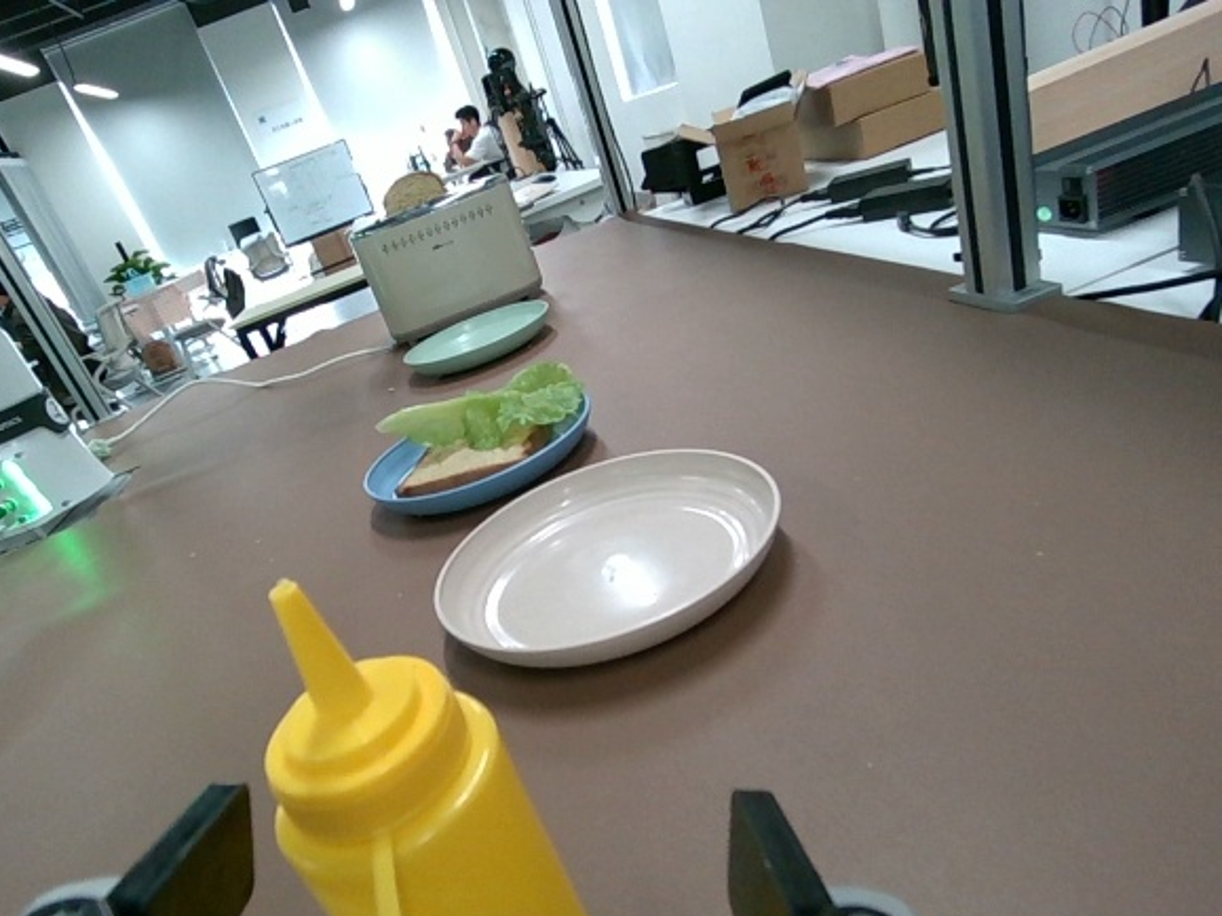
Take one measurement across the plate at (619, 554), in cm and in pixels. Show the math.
Actual size ~ 19.0 cm
Edges: (440, 616), (778, 503)
Size in pixels = sqrt((778 - 440)**2 + (616 - 503)**2) = 356 px
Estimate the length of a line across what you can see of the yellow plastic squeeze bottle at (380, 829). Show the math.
Actual size ~ 4.5 cm
Edges: (298, 869), (513, 767)
Size in pixels = sqrt((513 - 298)**2 + (869 - 767)**2) = 238 px
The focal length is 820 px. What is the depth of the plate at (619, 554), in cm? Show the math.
Distance = focal length * actual size / size in pixels = 820 * 19.0 / 356 = 43.8 cm
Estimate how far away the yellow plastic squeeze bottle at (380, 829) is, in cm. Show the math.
Distance = focal length * actual size / size in pixels = 820 * 4.5 / 238 = 15.5 cm
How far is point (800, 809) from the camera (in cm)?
28.7
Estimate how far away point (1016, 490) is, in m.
0.409
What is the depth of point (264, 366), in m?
1.579
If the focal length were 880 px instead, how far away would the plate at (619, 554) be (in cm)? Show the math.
Distance = focal length * actual size / size in pixels = 880 * 19.0 / 356 = 47.0 cm
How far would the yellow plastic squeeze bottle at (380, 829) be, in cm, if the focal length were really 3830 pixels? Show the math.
Distance = focal length * actual size / size in pixels = 3830 * 4.5 / 238 = 72.4 cm
